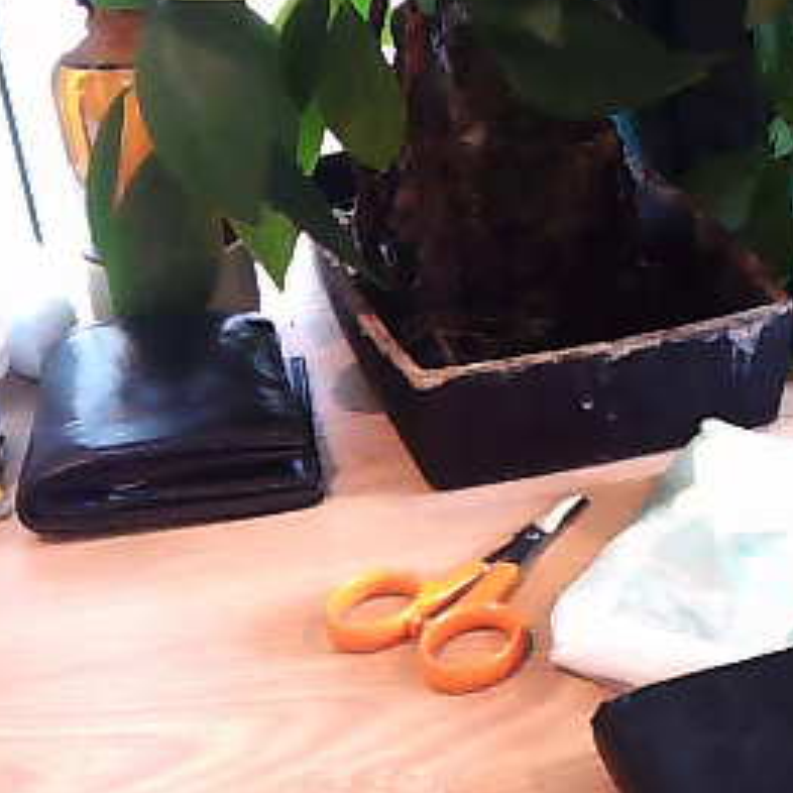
[request] How far is the plant pot at 479,422 from where the picture was taken, in centimetres? No need to be exact. Use a full sentence.
[reply] The picture puts the plant pot at 479,422 at a depth of 41 centimetres.
[request] Looking at the black wallet at 177,434, how wide is it, in centimetres? No need to be exact. Use a full sentence.
[reply] The width across the black wallet at 177,434 works out to 9 centimetres.
